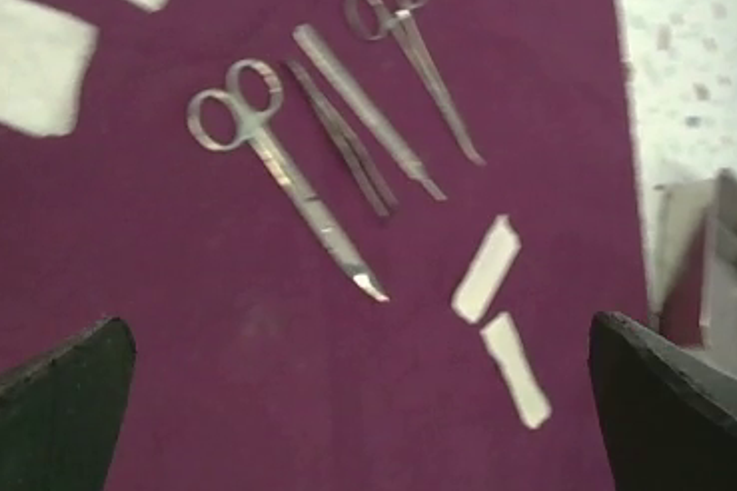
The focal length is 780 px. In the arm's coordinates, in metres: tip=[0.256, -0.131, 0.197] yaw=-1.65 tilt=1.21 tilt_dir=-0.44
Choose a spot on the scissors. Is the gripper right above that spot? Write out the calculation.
Scissors: at (252, 120)
Where the gripper would land: (26, 348)
Gap right in the picture ≈ 0.088 m
Gap up in the picture ≈ 0.105 m
Picture right, in the arm's axes = (cos(yaw), sin(yaw)) = (cos(-1.65), sin(-1.65)) = (-0.079, -0.997)
Picture up, in the arm's axes = (-sin(yaw), cos(yaw)) = (0.997, -0.079)
Move = gap right * picture right + gap up * picture up = 0.088 * (-0.079, -0.997) + 0.105 * (0.997, -0.079) = (0.098, -0.096) m
Goal = tip + move = (0.256, -0.131) + (0.098, -0.096) = (0.354, -0.227) m
Distance to move = sqrt(0.098^2 + (-0.096)^2) = 0.137 m
Lined up (within 0.02 m)? 0.137 >= 0.02, so no
